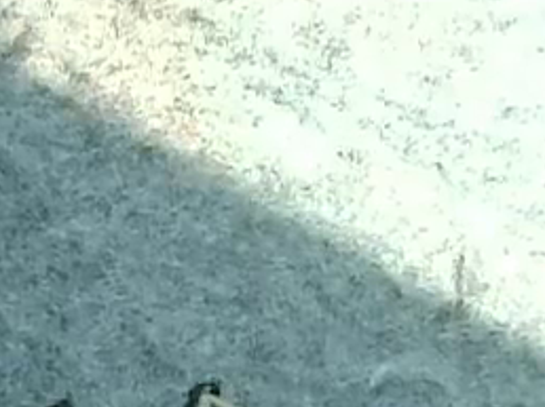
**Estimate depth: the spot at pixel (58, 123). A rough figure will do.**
174 mm

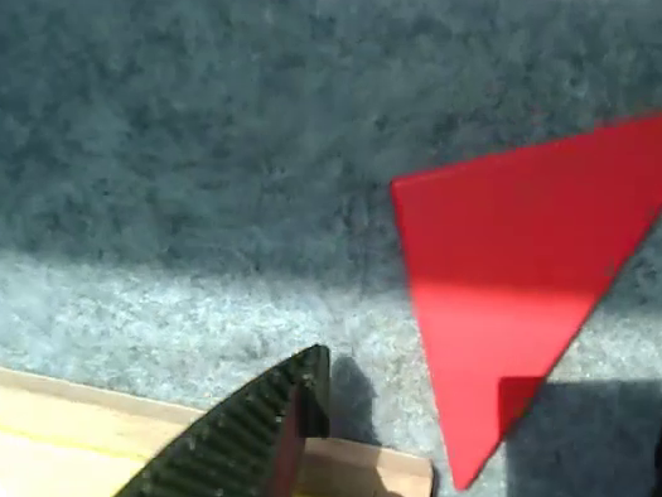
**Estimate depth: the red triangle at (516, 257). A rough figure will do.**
115 mm

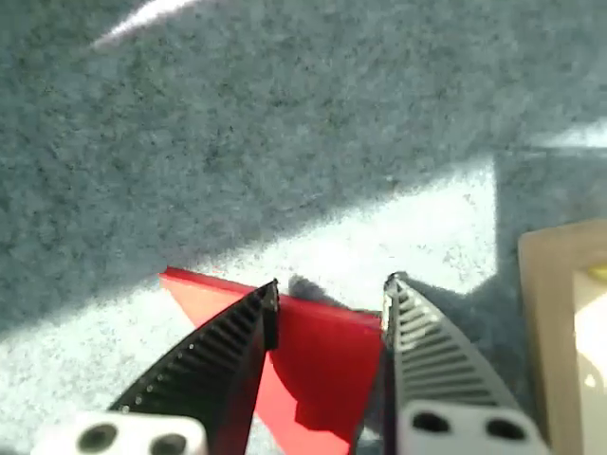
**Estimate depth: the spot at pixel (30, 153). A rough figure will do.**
112 mm

